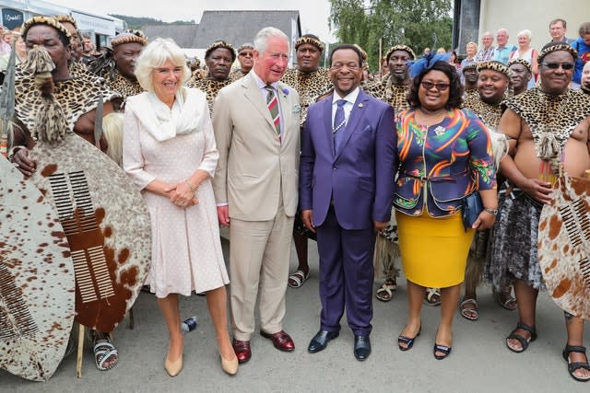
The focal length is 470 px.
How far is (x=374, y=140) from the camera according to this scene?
2941 mm

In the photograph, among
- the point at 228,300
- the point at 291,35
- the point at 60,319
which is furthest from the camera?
the point at 291,35

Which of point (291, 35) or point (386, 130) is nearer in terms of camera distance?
point (386, 130)

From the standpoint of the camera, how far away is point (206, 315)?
12.6 ft

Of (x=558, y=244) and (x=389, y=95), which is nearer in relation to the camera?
(x=558, y=244)

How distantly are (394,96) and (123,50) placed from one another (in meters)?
2.57

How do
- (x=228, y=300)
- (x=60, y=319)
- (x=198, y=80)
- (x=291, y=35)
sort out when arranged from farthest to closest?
(x=291, y=35), (x=198, y=80), (x=228, y=300), (x=60, y=319)

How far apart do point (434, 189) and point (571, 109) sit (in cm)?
114

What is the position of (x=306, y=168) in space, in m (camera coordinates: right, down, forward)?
(0.08, -0.19, 3.17)

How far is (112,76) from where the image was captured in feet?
14.8

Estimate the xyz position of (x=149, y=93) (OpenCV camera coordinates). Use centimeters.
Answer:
(-87, -62, 279)

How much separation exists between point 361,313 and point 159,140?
1.79 metres

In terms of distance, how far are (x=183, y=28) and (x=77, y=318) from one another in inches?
2612

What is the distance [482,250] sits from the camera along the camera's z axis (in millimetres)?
3844

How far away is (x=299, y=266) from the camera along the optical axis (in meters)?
4.64

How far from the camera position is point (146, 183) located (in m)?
2.75

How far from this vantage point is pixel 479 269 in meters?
3.90

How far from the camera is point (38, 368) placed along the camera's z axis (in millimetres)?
2820

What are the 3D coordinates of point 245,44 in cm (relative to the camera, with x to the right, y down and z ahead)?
(-65, -199, 611)

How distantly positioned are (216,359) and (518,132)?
2.63 meters

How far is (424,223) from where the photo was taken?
3.11m

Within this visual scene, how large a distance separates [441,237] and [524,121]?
40.1 inches

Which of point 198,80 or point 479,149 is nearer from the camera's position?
point 479,149
